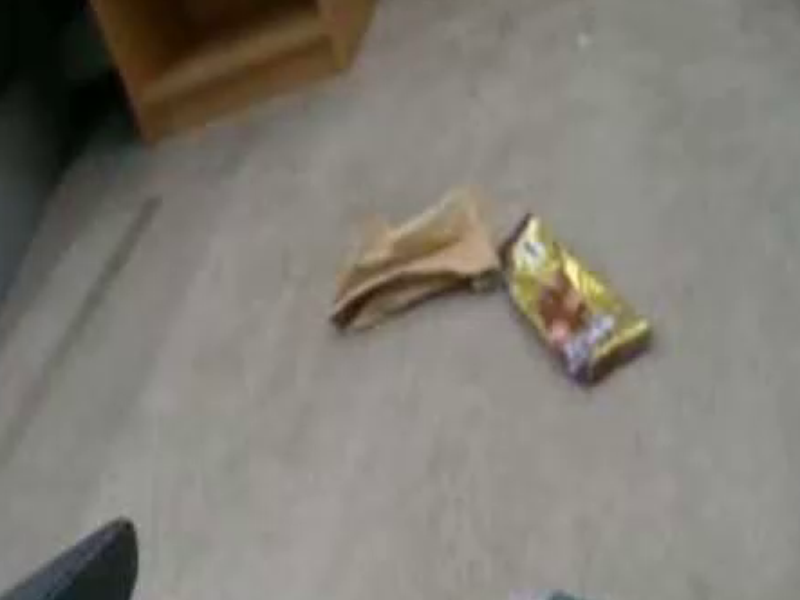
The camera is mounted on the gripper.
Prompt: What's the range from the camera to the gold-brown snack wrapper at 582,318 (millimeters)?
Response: 804 mm.

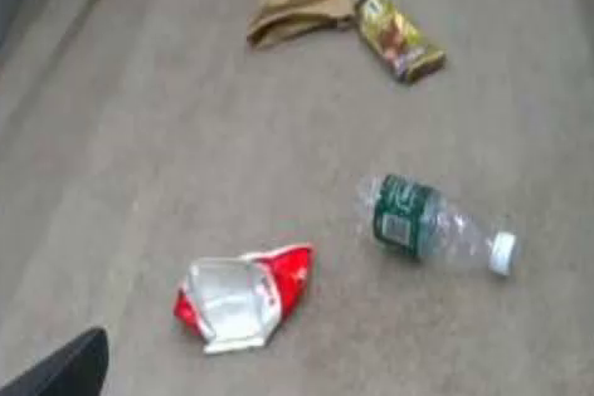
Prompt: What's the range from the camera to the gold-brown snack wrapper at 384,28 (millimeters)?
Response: 983 mm.

